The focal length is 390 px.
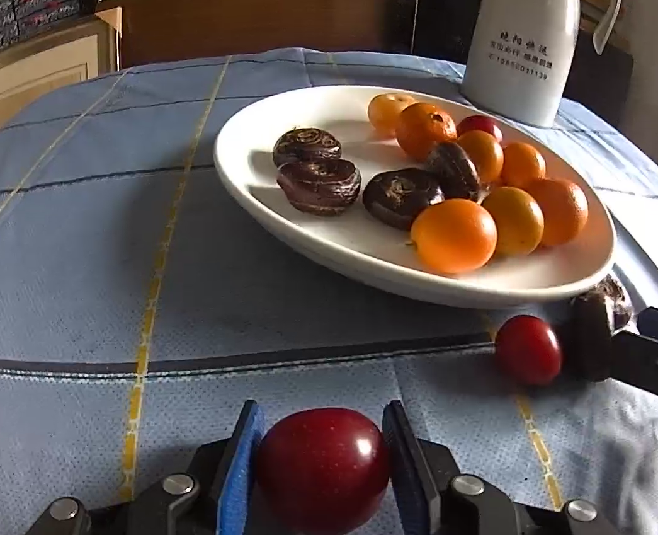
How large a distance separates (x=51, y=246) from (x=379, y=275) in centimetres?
19.4

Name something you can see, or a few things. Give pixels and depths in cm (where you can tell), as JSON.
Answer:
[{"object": "white thermos jug", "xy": [526, 28], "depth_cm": 36.1}, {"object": "cloth", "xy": [45, 280], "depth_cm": 17.1}, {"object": "small red fruit", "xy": [529, 348], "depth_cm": 13.9}, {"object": "dark red fruit", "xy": [323, 477], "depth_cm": 8.5}, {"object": "white oval plate", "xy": [264, 198]}]

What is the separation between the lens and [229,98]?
37.9 centimetres

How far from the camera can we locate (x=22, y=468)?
3.89 inches

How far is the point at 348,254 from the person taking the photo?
0.462 ft

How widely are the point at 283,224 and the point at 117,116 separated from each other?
1.051ft

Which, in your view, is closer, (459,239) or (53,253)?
(459,239)

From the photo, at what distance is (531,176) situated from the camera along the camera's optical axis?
243 mm

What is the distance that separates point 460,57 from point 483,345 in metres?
1.19

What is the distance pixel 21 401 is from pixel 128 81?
18.89 inches

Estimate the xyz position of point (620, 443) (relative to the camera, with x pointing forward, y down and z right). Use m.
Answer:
(0.126, 0.075, 0.136)

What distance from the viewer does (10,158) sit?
280 millimetres

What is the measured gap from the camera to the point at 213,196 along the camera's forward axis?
23.4 centimetres

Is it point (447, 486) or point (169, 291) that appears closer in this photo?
point (447, 486)

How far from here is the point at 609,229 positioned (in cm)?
19.3

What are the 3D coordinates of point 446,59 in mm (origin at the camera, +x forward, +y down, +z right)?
(1060, -666, 367)

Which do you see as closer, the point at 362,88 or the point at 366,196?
the point at 366,196

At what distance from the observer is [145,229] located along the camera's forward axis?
0.677ft
